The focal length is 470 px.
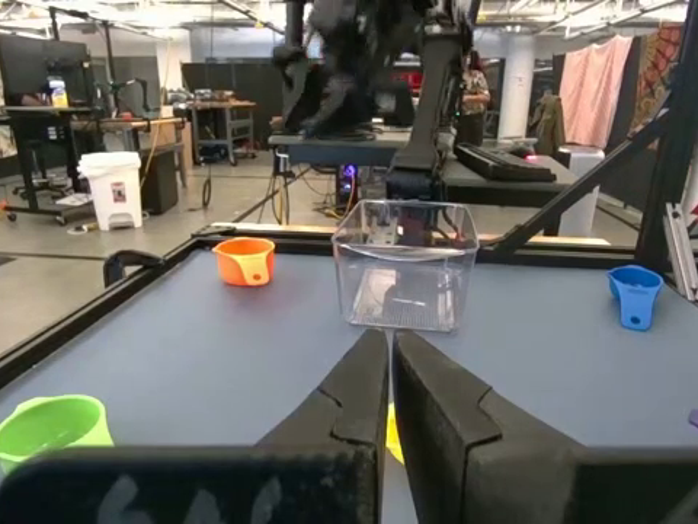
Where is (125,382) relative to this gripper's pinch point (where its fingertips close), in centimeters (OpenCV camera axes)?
(-21.9, 9.2, 32.6)

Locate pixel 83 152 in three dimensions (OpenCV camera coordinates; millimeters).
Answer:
(-2263, -935, 3977)

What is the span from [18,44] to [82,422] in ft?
14.066

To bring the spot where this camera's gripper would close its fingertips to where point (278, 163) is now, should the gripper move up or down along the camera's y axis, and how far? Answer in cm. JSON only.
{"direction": "up", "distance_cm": 28.9}

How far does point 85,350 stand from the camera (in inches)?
18.99

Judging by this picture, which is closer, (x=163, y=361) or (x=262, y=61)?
(x=163, y=361)

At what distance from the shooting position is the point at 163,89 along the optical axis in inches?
187.89

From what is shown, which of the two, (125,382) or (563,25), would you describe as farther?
(563,25)

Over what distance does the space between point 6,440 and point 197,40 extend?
5254mm

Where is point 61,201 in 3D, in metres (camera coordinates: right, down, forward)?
(-2.441, -0.512, 3.959)

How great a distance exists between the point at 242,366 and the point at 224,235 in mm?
409

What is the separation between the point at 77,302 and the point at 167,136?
96.52 inches

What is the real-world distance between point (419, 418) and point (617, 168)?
742mm

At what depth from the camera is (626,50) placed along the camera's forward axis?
3897 millimetres

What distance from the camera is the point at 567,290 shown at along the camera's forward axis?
0.652 m

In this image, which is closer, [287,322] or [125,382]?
[125,382]

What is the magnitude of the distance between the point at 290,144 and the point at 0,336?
180.8 centimetres

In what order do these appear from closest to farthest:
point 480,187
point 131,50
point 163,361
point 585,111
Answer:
point 163,361 < point 480,187 < point 585,111 < point 131,50

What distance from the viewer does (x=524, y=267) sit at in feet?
2.448

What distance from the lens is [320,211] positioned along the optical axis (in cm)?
378.5

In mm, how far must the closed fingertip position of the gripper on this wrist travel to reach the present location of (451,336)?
435

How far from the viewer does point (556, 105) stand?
377.7 centimetres

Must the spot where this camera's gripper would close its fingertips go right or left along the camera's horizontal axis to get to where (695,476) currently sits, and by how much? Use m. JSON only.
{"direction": "right", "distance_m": 0.017}

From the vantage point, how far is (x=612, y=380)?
17.37 inches

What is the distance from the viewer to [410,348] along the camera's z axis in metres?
0.093

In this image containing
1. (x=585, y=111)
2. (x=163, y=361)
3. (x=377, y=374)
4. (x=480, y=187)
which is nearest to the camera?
(x=377, y=374)

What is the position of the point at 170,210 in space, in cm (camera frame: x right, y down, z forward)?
(-165.1, -47.7, 434.3)
